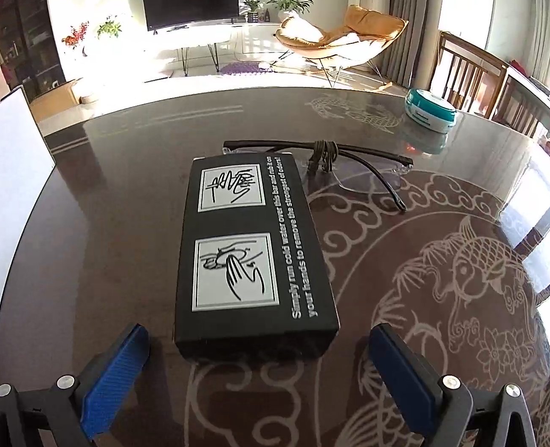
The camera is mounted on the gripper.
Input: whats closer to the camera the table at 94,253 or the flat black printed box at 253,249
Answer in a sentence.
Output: Comparing the table at 94,253 with the flat black printed box at 253,249, the nearer to the camera is the flat black printed box.
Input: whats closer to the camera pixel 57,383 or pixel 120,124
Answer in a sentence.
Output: Comparing pixel 57,383 with pixel 120,124, the nearer to the camera is pixel 57,383.
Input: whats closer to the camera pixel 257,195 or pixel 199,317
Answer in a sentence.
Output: Comparing pixel 257,195 with pixel 199,317, the nearer to the camera is pixel 199,317.
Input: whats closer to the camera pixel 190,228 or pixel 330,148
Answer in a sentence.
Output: Comparing pixel 190,228 with pixel 330,148, the nearer to the camera is pixel 190,228.
